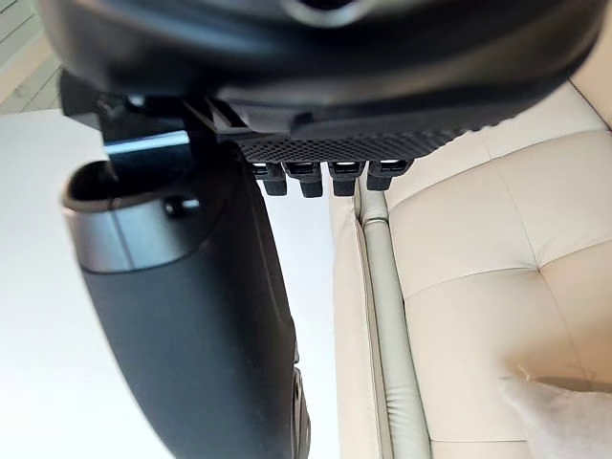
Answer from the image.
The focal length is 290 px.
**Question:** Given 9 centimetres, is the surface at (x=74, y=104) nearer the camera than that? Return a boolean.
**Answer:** true

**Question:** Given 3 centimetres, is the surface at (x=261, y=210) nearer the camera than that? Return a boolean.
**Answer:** false

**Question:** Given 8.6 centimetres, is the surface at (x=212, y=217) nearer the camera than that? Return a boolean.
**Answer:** true

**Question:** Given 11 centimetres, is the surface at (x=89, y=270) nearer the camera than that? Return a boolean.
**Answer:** true

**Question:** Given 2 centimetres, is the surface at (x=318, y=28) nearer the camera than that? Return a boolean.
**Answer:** false

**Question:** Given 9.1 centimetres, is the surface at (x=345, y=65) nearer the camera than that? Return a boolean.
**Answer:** true

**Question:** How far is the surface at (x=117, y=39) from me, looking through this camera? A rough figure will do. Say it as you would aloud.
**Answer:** four centimetres

